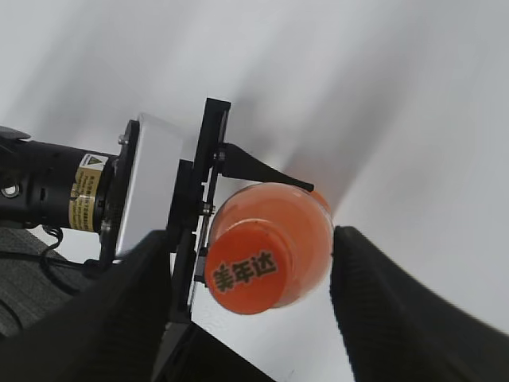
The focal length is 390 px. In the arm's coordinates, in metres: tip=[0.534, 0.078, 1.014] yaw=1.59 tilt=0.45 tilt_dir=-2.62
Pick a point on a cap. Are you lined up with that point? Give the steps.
Cap: pixel (247, 267)
Spot straight below the gripper: (258, 251)
Error right in the image ≈ -0.003 m
Error up in the image ≈ -0.005 m
Image right, in the arm's axes = (cos(yaw), sin(yaw)) = (cos(1.59), sin(1.59)) = (-0.019, 1.000)
Image up, in the arm's axes = (-sin(yaw), cos(yaw)) = (-1.000, -0.019)
Move = error right * image right + error up * image up = -0.003 * (-0.019, 1.000) + (-0.005) * (-1.000, -0.019) = (0.005, -0.003) m
Goal = tip + move = (0.534, 0.078) + (0.005, -0.003) = (0.539, 0.075) m
Length of the move = sqrt(0.005^2 + (-0.003)^2) = 0.006 m
Lined up (within 0.02 m)? 0.006 < 0.02, so yes
